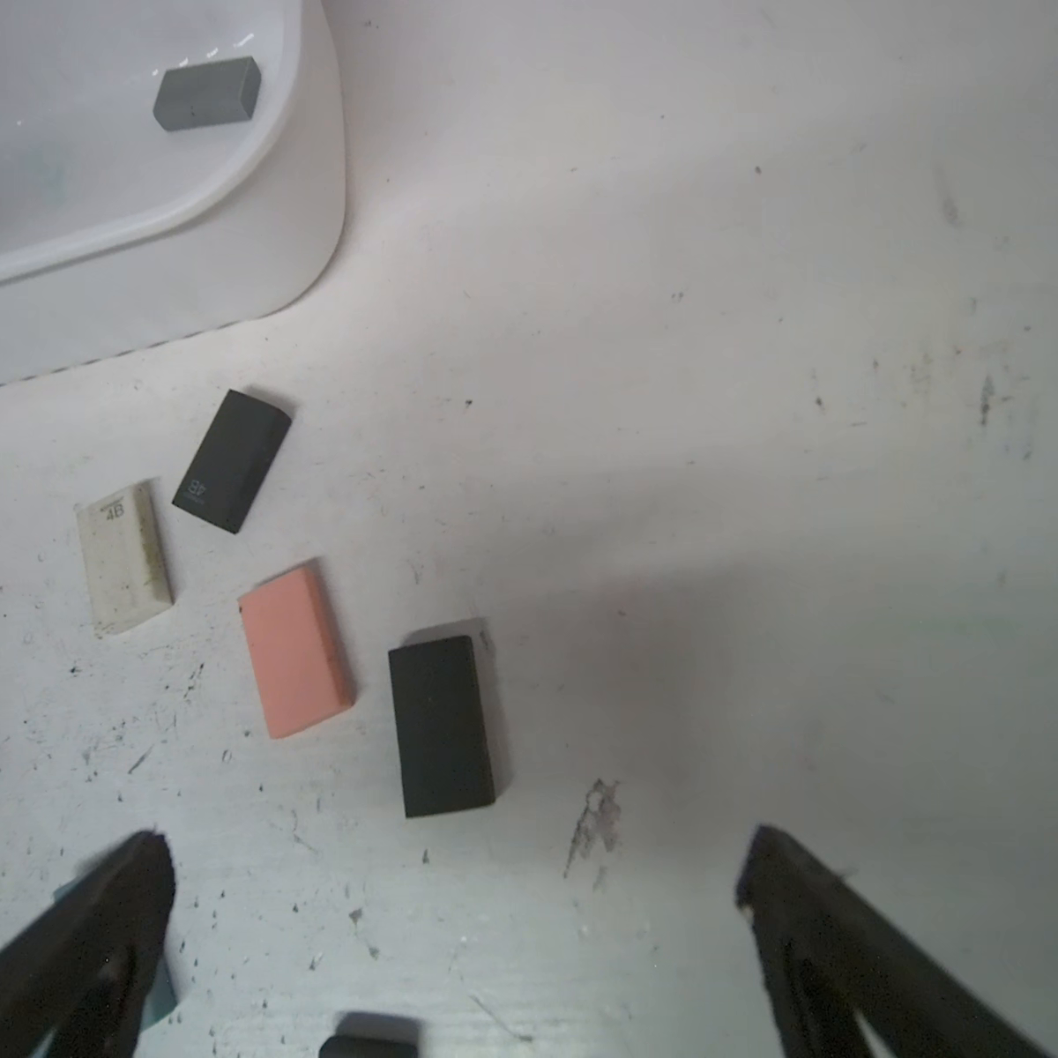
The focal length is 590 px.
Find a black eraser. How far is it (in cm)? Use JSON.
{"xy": [249, 428], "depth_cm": 21.3}
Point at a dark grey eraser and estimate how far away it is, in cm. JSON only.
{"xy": [207, 93], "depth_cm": 26.1}
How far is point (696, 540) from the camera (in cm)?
17.7
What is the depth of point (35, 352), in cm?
22.8
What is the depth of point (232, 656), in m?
0.202
